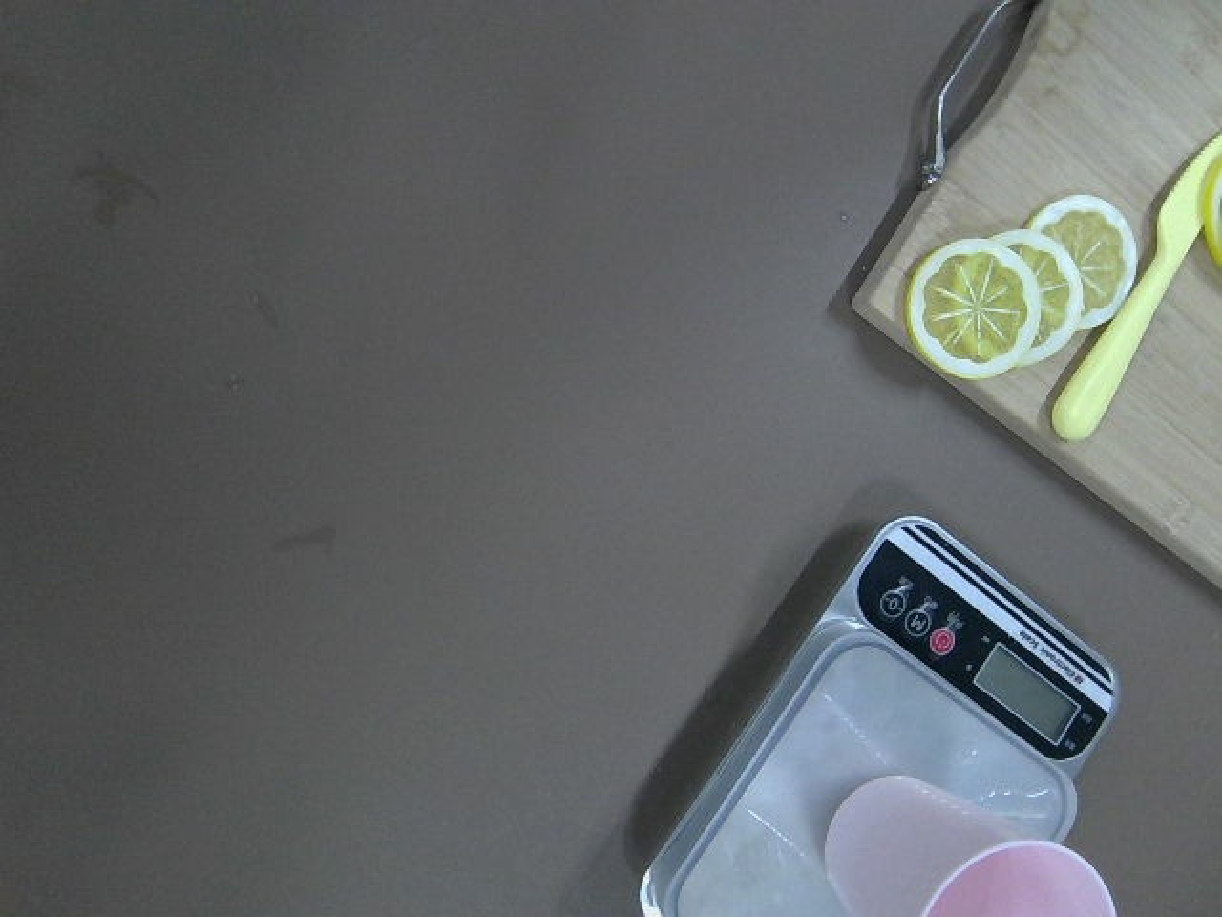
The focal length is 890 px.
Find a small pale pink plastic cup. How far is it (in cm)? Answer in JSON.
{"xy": [913, 851], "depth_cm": 30.2}
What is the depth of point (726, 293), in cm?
37.6
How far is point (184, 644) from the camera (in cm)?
34.0
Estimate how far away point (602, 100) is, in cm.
36.0
